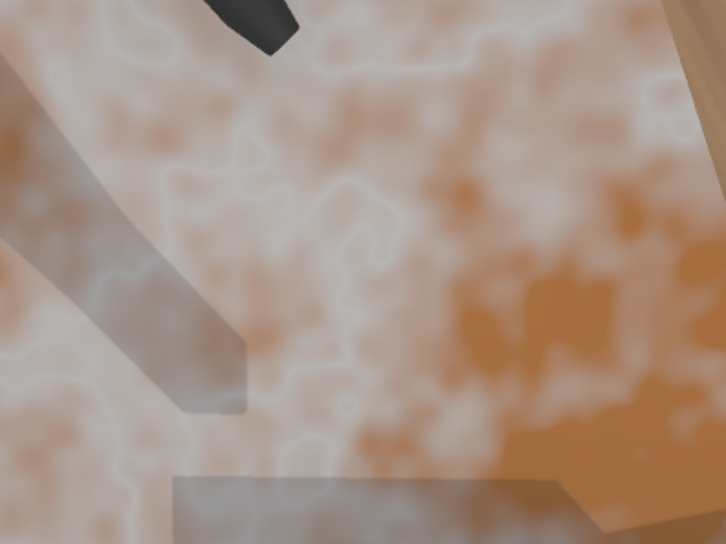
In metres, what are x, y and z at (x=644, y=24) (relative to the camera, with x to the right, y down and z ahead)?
(0.038, -0.034, 0.130)

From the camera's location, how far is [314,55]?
0.411 ft

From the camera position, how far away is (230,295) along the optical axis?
0.128m

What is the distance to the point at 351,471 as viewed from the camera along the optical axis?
13.4 cm

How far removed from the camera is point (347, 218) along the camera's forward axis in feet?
0.423

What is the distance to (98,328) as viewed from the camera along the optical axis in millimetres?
126

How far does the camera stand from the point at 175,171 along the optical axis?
0.410ft

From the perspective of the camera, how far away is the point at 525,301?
134 mm

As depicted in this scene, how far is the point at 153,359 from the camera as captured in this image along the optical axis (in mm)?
128

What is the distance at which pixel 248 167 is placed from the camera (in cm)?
12.6
